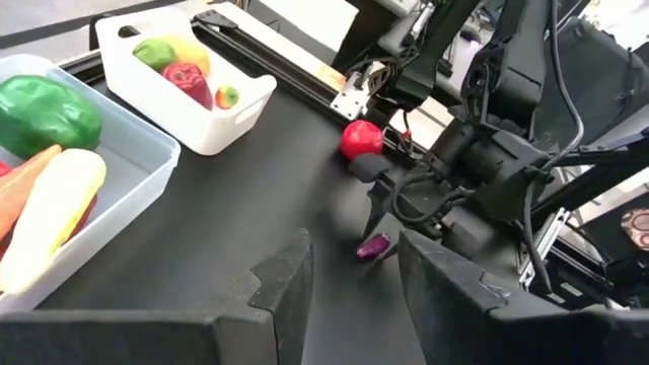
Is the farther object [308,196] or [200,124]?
[308,196]

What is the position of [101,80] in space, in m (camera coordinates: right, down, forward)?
(-0.303, -0.141, 0.437)

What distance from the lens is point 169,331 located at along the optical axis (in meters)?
0.035

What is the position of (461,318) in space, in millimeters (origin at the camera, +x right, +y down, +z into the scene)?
(27, 27, 65)

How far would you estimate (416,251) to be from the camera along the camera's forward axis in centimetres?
8.7

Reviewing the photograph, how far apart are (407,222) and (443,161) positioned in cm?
8.2

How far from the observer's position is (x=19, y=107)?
29.1cm

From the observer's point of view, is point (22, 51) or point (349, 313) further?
point (22, 51)

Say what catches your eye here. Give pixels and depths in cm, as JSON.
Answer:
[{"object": "red round fruit", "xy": [361, 137], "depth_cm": 52.7}, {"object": "green pepper", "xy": [46, 114], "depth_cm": 29.9}]

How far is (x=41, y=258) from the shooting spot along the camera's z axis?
24.0cm

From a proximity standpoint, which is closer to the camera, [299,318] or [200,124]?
[299,318]

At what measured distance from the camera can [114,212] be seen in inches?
11.07

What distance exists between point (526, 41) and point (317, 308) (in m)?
0.365

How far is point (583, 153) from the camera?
51.6 cm

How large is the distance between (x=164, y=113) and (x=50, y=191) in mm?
176

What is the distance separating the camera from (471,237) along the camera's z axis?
0.401m

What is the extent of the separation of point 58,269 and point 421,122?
69.1 cm

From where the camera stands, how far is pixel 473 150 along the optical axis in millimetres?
341
